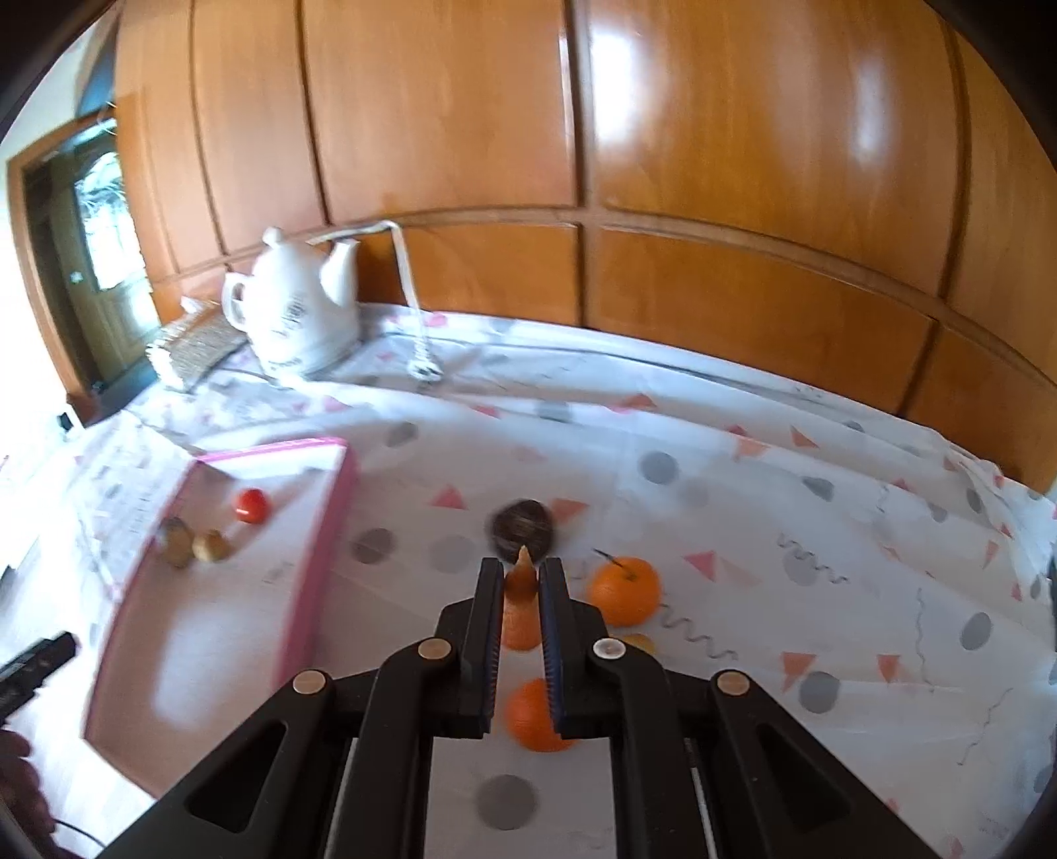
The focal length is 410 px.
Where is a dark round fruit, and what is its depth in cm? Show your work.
Position in the image: (526, 523)
Endpoints: (489, 531), (553, 531)
Size in pixels = 553 − 489 = 64 px
Physical size ≈ 3.9 cm
Distance from the camera = focal length × physical size / size in pixels = 410 × 3.9 / 64 = 25.0 cm
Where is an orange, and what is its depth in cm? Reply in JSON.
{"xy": [526, 714], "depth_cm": 15.7}
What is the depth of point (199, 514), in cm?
28.6
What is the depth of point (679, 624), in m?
0.211
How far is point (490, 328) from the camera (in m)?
0.441
